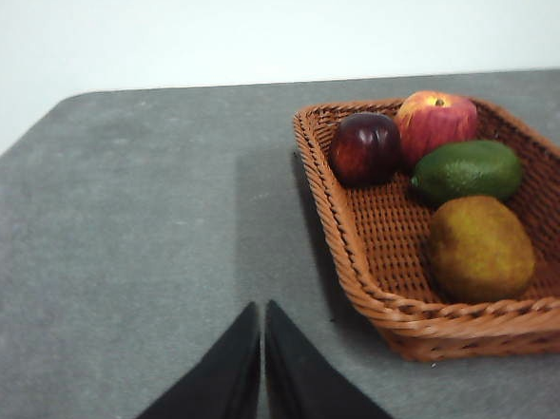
whats the distance to the dark purple fruit at (365, 148) from the gripper fingers
26.4 cm
What's the planar correction from the current tool axis to the red fruit at (436, 120)?
right 14.5 cm / up 1.5 cm
Tell me whether the jaws would still fall short of the green fruit at (468, 169) once pushed 50 cm along their axis. Yes or no?
no
how much do we shift the wrist sideways to center the fingers on the golden fruit at (480, 248)
right 12.4 cm
does the gripper need to shift left to line up with the green fruit at (468, 169)
Yes or no?
no
What forward advance puts the fingertips level with the golden fruit at (480, 248)?
12.0 cm
Would the hand remain short of the red fruit at (436, 120) following a 40 cm forward move along its axis? Yes or no?
no
